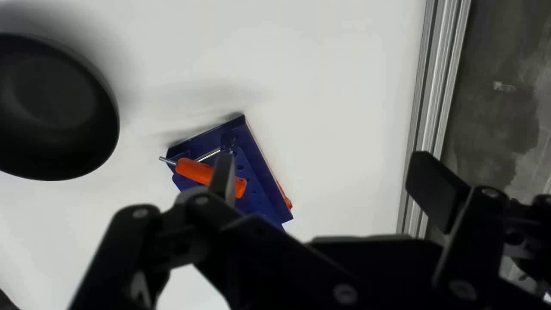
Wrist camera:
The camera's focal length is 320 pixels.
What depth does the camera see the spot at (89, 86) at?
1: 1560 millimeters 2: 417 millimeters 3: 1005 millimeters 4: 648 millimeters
2
